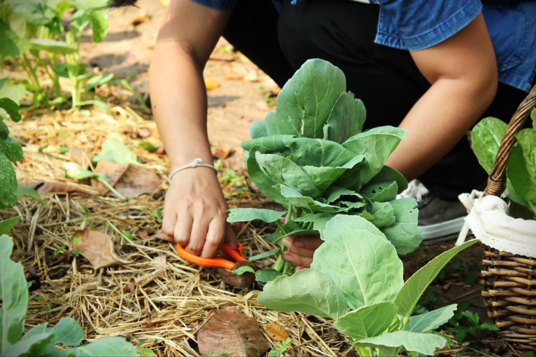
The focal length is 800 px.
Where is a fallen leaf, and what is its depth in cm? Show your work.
Pixel: (55, 187)
Opposite edges: (19, 183), (93, 192)
Size in the image = √((93 − 19)² + (192 − 183)²) = 75 px
Actual size ≈ 12.2 cm
Distance = focal length × actual size / size in the image = 800 × 12.2 / 75 = 130.1 cm
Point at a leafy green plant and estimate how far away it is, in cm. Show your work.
Pixel: (364, 290)
Opposite edges: (281, 276), (448, 319)
Size in the image = √((448 − 281)² + (319 − 276)²) = 172 px
Actual size ≈ 18.6 cm
Distance = focal length × actual size / size in the image = 800 × 18.6 / 172 = 86.5 cm
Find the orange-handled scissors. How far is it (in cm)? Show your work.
Pixel: (215, 260)
Opposite edges: (181, 257), (244, 257)
Size in the image = 244 − 181 = 63 px
Actual size ≈ 8.7 cm
Distance = focal length × actual size / size in the image = 800 × 8.7 / 63 = 110.5 cm
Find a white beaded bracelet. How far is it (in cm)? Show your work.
Pixel: (192, 165)
Opposite edges: (169, 173), (212, 165)
Size in the image = √((212 − 169)² + (173 − 165)²) = 44 px
Actual size ≈ 6.3 cm
Distance = focal length × actual size / size in the image = 800 × 6.3 / 44 = 114.5 cm
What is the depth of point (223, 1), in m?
1.253
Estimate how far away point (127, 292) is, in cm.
109.0
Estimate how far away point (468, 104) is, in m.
1.092
